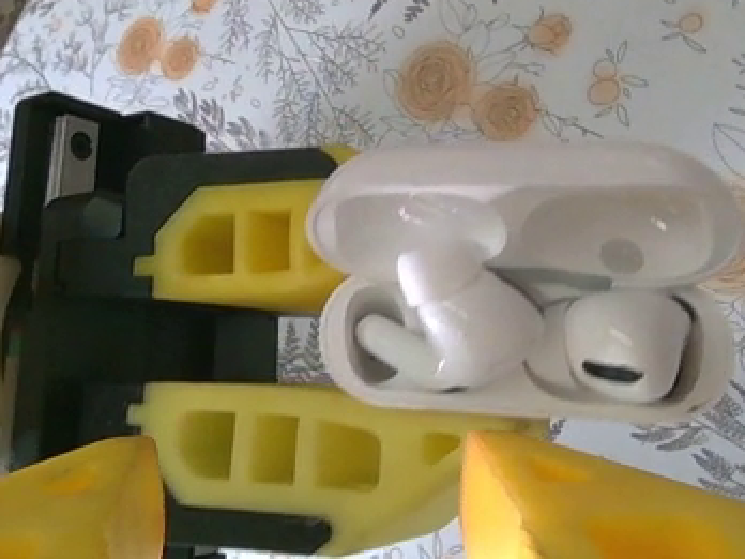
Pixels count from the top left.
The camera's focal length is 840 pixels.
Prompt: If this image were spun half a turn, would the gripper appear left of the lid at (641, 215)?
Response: no

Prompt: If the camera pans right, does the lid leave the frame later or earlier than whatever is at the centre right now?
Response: later

